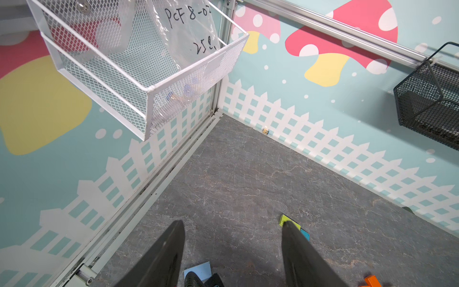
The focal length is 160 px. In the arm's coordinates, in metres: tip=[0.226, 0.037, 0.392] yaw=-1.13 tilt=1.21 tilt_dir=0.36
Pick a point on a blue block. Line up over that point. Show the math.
Blue block: at (203, 271)
Going straight down, the gripper lands at: (194, 277)
Offset right in the picture ≈ 0.019 m
Offset up in the picture ≈ 0.010 m
Picture right, in the arm's axes = (cos(yaw), sin(yaw)) = (cos(-1.13), sin(-1.13)) = (0.427, -0.904)
Picture up, in the arm's axes = (-sin(yaw), cos(yaw)) = (0.904, 0.427)
Move = offset right · picture right + offset up · picture up = 0.019 · (0.427, -0.904) + 0.010 · (0.904, 0.427) = (0.017, -0.013) m
Goal = tip + move = (0.226, 0.037) + (0.017, -0.013) = (0.243, 0.024) m
Length of the move = √(0.017² + (-0.013)²) = 0.021 m
Lined up before moving (within 0.02 m)? 0.021 ≥ 0.02, so no
